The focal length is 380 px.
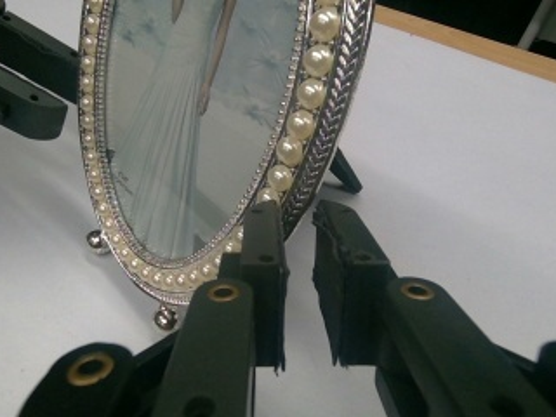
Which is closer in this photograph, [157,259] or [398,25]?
[157,259]

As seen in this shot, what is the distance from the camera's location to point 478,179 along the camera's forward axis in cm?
23.6

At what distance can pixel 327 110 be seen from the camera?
91mm

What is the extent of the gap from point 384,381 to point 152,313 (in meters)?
0.12

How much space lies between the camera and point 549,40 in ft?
4.44

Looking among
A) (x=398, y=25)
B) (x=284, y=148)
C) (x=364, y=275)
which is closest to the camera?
(x=364, y=275)

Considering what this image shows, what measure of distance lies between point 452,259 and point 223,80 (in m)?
0.15

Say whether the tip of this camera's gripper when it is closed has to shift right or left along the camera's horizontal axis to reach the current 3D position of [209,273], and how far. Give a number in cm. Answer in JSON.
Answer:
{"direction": "left", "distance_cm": 2.7}

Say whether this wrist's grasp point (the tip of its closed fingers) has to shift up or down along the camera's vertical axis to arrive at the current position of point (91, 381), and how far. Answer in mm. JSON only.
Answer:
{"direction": "down", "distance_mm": 18}

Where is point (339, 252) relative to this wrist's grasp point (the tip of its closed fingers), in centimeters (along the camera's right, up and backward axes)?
(0.8, -0.3, 3.4)

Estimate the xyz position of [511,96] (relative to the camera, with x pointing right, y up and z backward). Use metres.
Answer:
(0.185, 0.089, -0.304)

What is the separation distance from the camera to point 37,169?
0.702ft

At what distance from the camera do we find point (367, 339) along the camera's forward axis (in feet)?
0.25

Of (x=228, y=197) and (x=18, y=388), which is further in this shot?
(x=18, y=388)

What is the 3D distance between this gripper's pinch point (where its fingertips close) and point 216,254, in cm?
2.6

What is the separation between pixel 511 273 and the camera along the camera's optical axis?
0.629 feet

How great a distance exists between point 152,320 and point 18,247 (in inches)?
3.15

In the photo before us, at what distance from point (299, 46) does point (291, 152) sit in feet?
0.09

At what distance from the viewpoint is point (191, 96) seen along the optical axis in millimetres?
130

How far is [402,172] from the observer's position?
234 mm

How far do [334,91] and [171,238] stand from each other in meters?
0.08

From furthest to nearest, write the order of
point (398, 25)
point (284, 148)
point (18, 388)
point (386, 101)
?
point (398, 25), point (386, 101), point (18, 388), point (284, 148)

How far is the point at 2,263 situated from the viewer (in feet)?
0.56

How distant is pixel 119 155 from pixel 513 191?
223 mm

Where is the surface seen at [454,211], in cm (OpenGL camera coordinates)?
(9.9, -0.1, -21.6)

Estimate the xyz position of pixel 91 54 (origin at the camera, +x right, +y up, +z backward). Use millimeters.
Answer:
(-83, 69, -165)

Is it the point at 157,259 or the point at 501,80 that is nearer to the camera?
the point at 157,259
